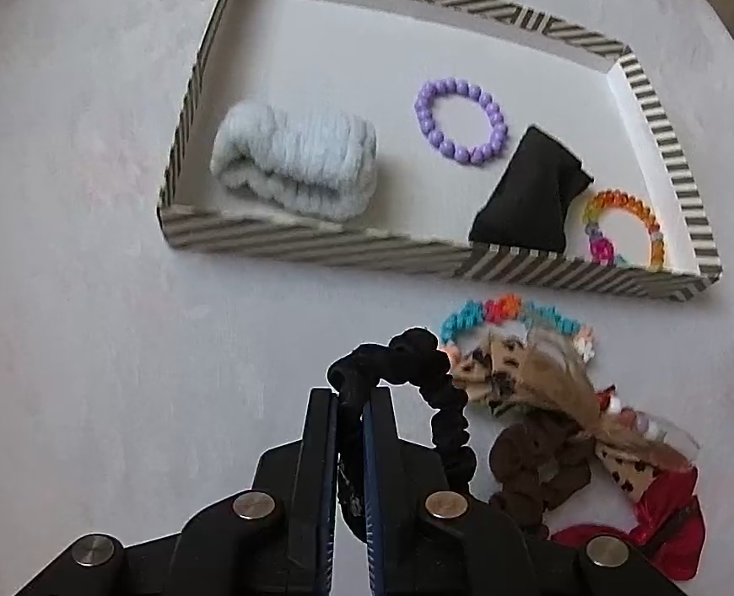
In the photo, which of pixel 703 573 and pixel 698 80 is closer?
pixel 703 573

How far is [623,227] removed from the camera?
31.8cm

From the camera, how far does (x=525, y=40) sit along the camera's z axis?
373 mm

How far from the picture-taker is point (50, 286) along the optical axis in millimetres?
218

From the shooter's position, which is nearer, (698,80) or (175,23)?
(175,23)

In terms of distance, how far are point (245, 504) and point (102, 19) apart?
36.1 centimetres

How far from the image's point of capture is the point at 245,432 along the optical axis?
215mm

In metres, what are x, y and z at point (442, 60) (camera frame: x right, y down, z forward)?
(0.056, -0.171, 0.345)

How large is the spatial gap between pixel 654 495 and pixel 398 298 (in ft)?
0.575

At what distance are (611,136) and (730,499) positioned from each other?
0.916 ft

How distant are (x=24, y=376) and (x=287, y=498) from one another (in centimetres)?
18.2

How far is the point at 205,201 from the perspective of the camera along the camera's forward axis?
0.251 meters

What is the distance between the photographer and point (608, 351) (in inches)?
10.80

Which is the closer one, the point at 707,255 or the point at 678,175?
the point at 707,255

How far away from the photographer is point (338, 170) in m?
0.236

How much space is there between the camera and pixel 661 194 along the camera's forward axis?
1.098 feet

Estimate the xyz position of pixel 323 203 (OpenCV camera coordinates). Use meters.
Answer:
(-0.021, -0.047, 0.253)
